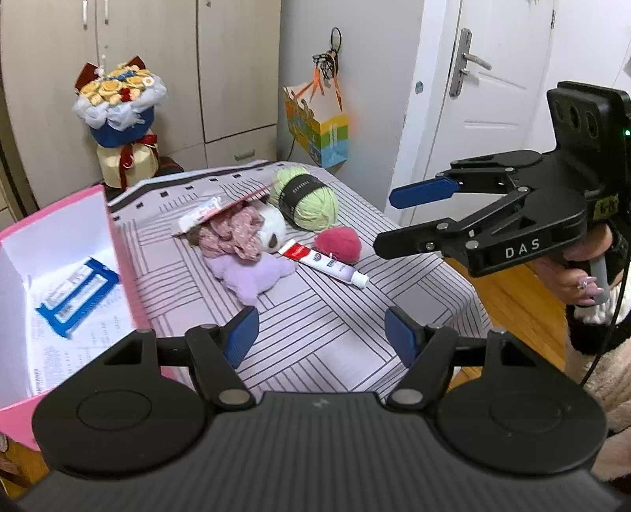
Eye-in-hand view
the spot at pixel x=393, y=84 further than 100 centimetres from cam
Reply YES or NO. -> NO.
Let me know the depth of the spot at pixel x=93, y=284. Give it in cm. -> Approximately 30.3 centimetres.
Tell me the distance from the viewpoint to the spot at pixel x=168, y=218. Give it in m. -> Approximately 0.450 metres.
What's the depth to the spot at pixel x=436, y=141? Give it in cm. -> Approximately 81.7 centimetres.
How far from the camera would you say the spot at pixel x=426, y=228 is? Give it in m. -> Approximately 0.166 metres.
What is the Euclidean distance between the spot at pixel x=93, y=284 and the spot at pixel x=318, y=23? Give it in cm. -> Approximately 100.8 centimetres.
